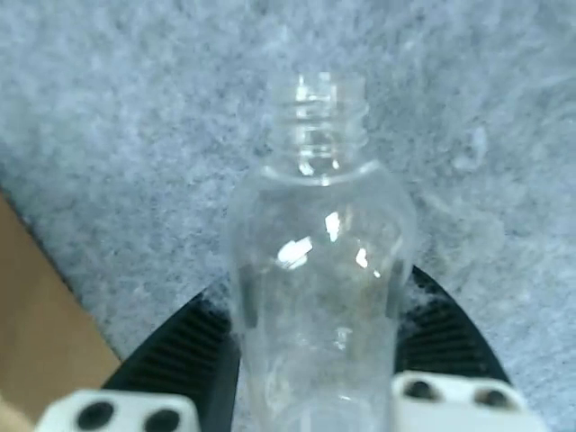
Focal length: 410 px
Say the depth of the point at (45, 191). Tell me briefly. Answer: I'd estimate 10.5 cm.
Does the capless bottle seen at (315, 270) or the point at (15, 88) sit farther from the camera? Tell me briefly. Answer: The capless bottle seen at (315, 270) is further away.
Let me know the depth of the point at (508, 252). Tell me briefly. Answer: 13.2 cm, roughly.
